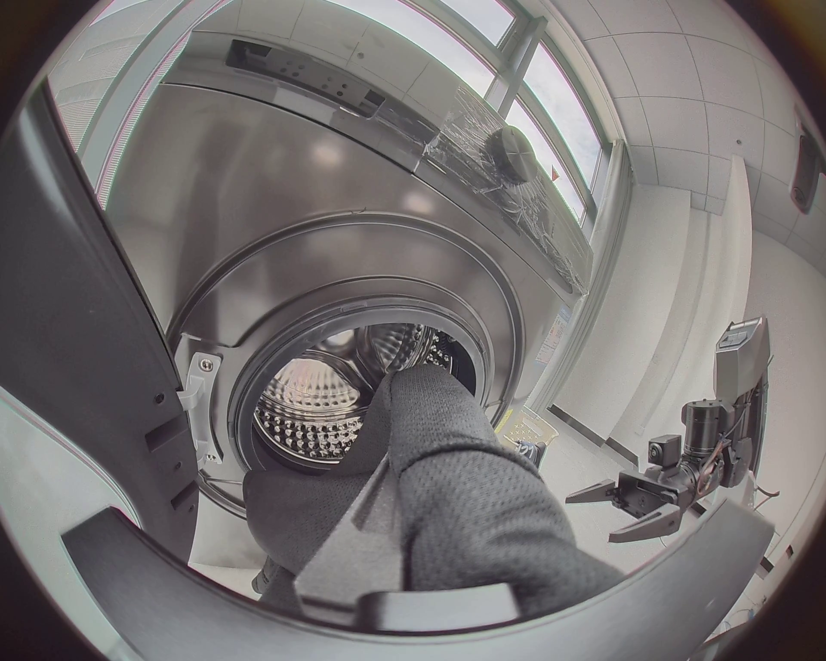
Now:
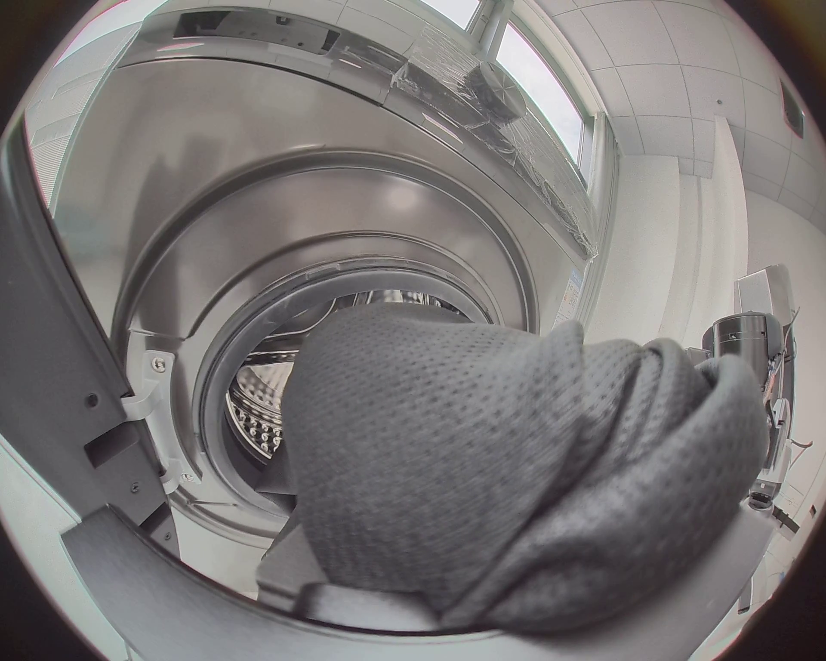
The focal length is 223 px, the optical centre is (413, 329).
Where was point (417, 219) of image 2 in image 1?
[431, 267]
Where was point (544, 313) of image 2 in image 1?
[531, 344]
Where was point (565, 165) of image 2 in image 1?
[568, 211]
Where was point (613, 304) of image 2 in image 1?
[609, 330]
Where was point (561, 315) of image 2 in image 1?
[546, 345]
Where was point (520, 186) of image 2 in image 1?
[521, 239]
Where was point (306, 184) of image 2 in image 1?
[346, 236]
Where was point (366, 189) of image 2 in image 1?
[393, 243]
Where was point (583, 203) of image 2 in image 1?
[579, 248]
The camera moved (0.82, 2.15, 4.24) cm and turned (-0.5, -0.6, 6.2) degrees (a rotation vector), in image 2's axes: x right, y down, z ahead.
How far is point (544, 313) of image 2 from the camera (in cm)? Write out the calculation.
Same point in image 1: (531, 344)
Lens distortion: too large to triangulate
Depth by eye ≈ 26.9 cm
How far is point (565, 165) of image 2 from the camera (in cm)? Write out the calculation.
Same point in image 1: (568, 211)
Lens distortion: too large to triangulate
Depth by eye ≈ 21.0 cm
